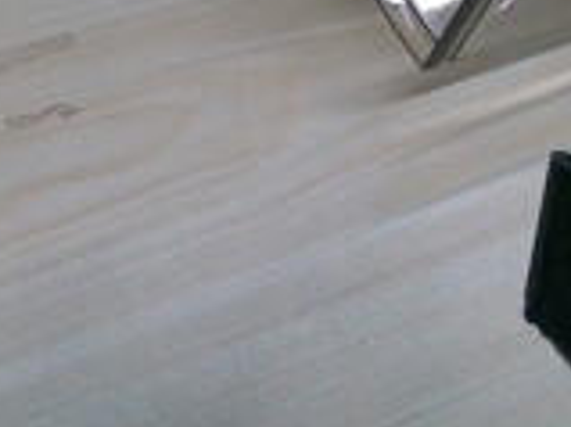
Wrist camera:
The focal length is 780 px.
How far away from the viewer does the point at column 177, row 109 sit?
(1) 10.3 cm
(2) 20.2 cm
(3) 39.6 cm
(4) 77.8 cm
(2)
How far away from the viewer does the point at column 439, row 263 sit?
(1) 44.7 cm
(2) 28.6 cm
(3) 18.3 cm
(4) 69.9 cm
(3)
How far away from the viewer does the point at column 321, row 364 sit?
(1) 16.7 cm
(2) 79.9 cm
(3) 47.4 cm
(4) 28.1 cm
(1)
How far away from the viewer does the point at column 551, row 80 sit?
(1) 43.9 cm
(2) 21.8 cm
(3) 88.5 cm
(2)
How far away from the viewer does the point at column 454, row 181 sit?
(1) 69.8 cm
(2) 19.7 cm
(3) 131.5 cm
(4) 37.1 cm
(2)
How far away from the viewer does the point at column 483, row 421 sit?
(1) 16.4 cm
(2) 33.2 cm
(1)
